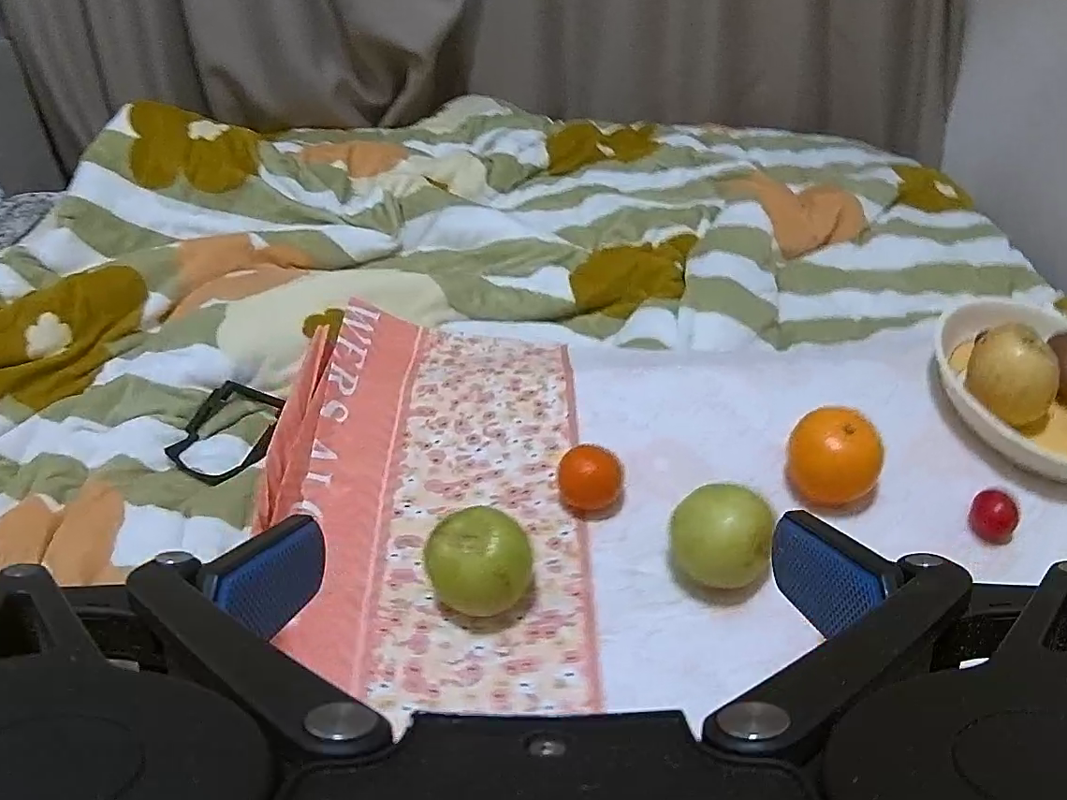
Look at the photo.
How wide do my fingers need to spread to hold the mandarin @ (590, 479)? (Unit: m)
Approx. 0.038 meters

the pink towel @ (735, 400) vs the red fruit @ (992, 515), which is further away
The pink towel

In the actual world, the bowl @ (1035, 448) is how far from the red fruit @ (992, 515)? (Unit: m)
Approx. 0.061 meters

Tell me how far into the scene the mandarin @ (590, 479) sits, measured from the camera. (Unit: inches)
Approx. 14.7 inches

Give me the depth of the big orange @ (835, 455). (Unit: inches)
Approx. 14.2 inches

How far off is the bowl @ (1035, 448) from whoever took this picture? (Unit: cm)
Approx. 36.0 centimeters

